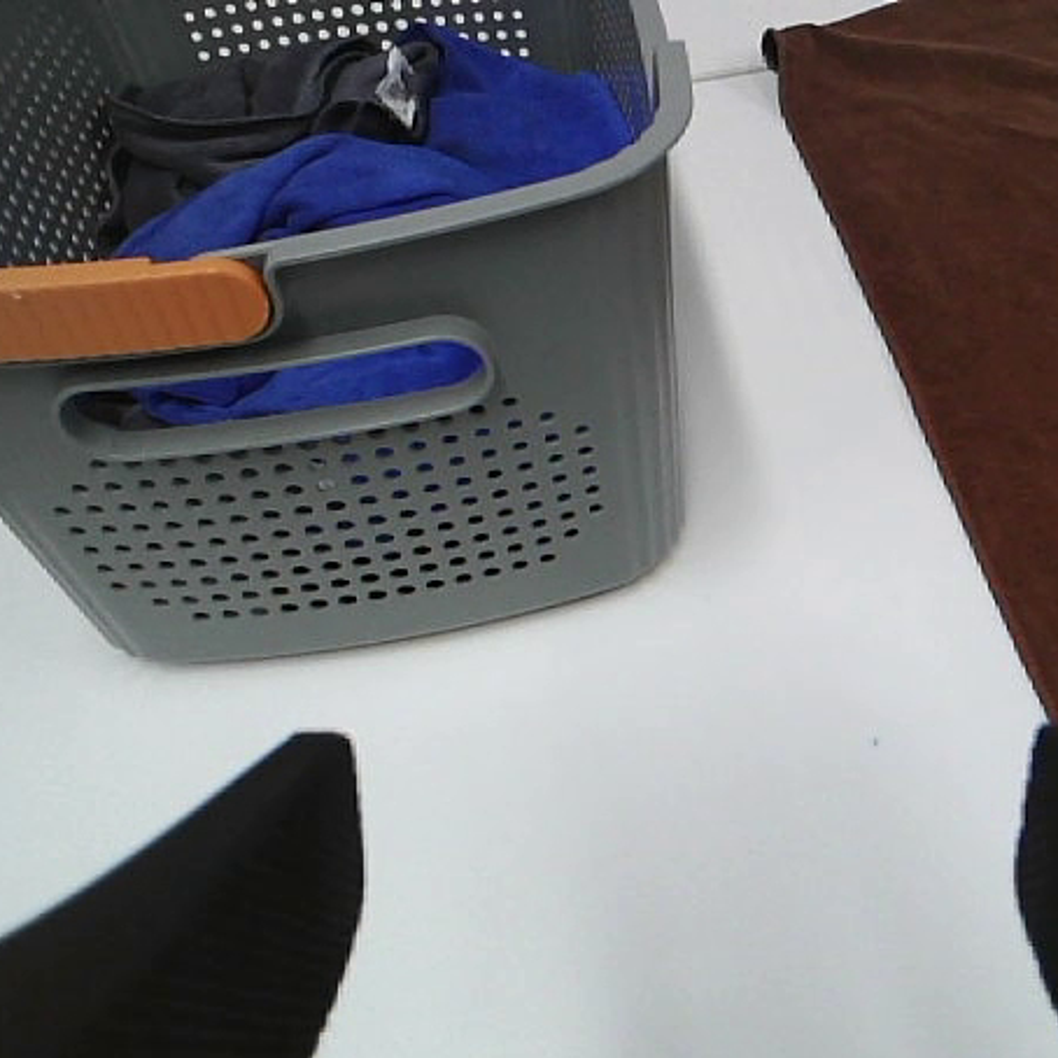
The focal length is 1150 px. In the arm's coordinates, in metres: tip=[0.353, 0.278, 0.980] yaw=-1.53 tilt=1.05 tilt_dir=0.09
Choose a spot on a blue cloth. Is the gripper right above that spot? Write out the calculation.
Blue cloth: pixel (367, 175)
Spot straight below the gripper: below the image
Offset right in the image ≈ -0.146 m
Offset up in the image ≈ 0.371 m
Image right, in the arm's axes = (cos(yaw), sin(yaw)) = (cos(-1.53), sin(-1.53)) = (0.041, -0.999)
Image up, in the arm's axes = (-sin(yaw), cos(yaw)) = (0.999, 0.041)
Move = offset right × image right + offset up × image up = -0.146 × (0.041, -0.999) + 0.371 × (0.999, 0.041) = (0.365, 0.161) m
Goal = tip + move = (0.353, 0.278) + (0.365, 0.161) = (0.718, 0.439) m
Distance to move = √(0.365² + 0.161²) = 0.399 m
Lined up (within 0.02 m)? 0.399 ≥ 0.02, so no
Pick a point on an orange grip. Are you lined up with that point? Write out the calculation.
Orange grip: pixel (99, 308)
Spot straight below the gripper: below the image
Offset right in the image ≈ -0.150 m
Offset up in the image ≈ 0.169 m
Image right, in the arm's axes = (cos(yaw), sin(yaw)) = (cos(-1.53), sin(-1.53)) = (0.041, -0.999)
Image up, in the arm's axes = (-sin(yaw), cos(yaw)) = (0.999, 0.041)
Move = offset right × image right + offset up × image up = -0.150 × (0.041, -0.999) + 0.169 × (0.999, 0.041) = (0.163, 0.157) m
Goal = tip + move = (0.353, 0.278) + (0.163, 0.157) = (0.516, 0.435) m
Distance to move = √(0.163² + 0.157²) = 0.226 m
Lined up (within 0.02 m)? 0.226 ≥ 0.02, so no
